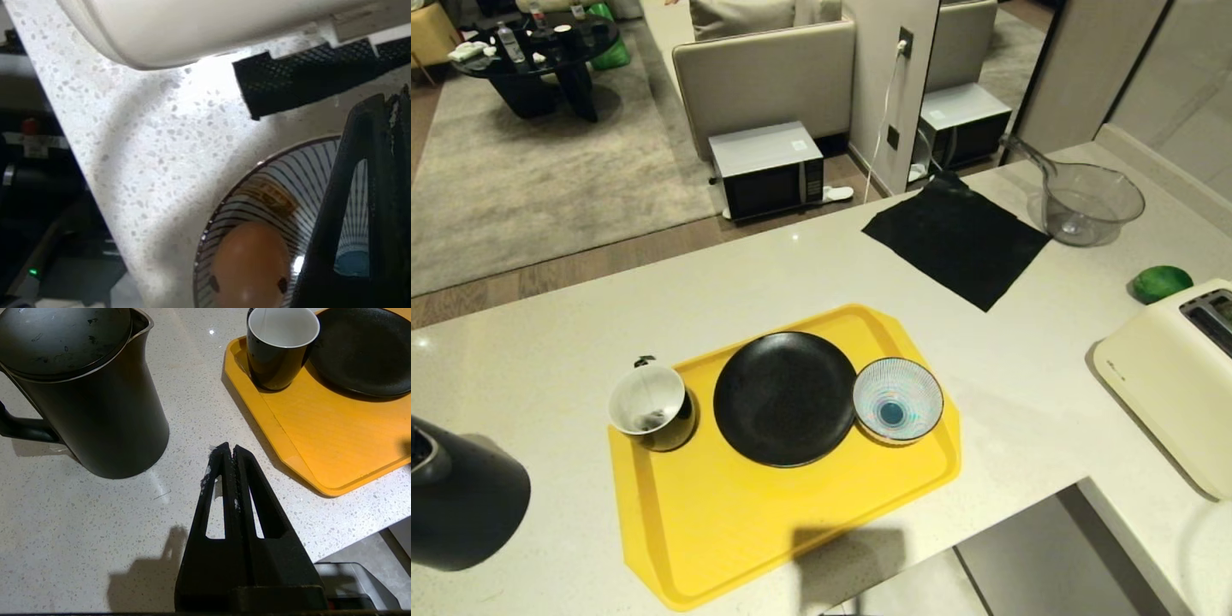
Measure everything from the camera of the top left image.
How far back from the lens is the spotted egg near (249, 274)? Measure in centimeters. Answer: around 28.7 centimeters
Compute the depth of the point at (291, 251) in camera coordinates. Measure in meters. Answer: around 0.298 meters
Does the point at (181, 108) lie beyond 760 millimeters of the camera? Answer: no
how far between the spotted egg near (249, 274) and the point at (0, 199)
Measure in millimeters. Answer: around 826 millimeters
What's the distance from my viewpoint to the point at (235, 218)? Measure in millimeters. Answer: around 307 millimeters
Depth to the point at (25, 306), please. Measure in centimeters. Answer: around 82.2 centimeters
